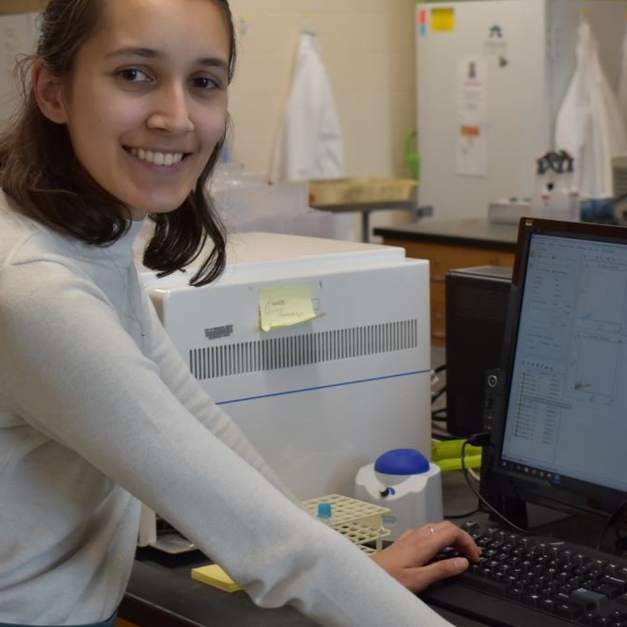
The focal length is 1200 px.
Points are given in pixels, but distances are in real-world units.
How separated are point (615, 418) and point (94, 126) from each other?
2.16ft

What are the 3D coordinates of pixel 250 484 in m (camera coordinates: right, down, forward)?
(-0.05, 0.14, 1.01)

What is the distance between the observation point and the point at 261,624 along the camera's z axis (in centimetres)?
124

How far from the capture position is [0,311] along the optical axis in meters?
1.01

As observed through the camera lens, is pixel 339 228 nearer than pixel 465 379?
No

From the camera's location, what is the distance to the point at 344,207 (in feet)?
16.8

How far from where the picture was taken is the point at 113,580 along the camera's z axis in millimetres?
1185

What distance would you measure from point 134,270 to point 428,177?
4.91 meters

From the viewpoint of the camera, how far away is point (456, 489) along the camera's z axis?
1.70m

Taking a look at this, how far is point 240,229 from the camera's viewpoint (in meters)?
2.30

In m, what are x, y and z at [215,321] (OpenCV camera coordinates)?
(-0.12, 0.01, 1.52)

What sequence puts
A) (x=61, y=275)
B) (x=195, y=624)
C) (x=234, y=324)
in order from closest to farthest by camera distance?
(x=61, y=275), (x=195, y=624), (x=234, y=324)

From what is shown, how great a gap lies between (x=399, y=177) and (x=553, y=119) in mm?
974

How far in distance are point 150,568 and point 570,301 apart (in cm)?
59

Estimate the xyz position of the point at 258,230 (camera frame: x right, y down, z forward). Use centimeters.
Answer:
(-11, -16, 235)

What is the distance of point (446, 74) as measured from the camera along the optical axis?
19.2 ft

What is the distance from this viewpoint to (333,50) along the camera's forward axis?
5.84m

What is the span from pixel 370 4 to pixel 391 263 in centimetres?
451

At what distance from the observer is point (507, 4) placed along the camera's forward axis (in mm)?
5504

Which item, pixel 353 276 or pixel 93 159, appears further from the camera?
pixel 353 276

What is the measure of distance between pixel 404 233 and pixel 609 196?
1267mm

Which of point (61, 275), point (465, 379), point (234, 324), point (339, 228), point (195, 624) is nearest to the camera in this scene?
point (61, 275)

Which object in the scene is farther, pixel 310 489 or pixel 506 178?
pixel 506 178
